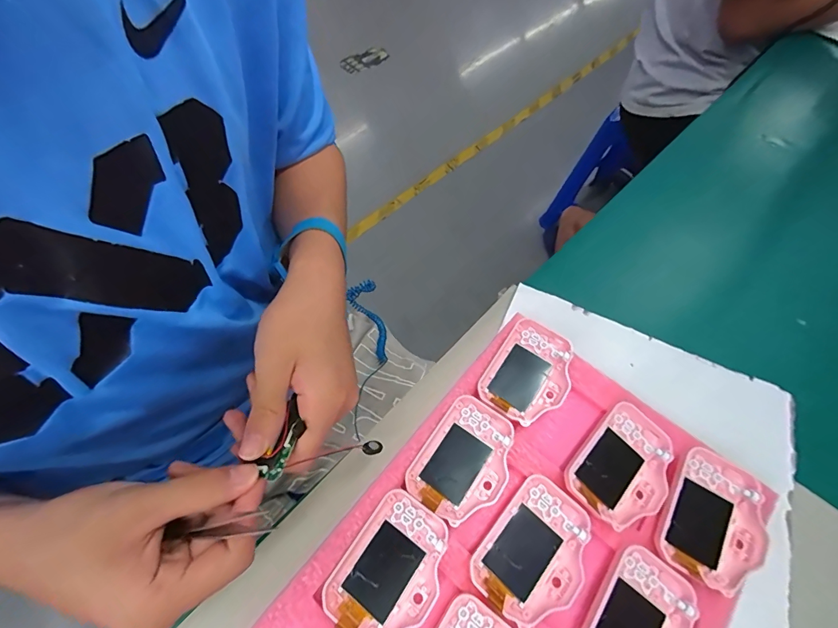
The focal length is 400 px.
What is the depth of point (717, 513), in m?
0.271
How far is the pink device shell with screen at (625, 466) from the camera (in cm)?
29.3
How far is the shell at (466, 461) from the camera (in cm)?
29.4
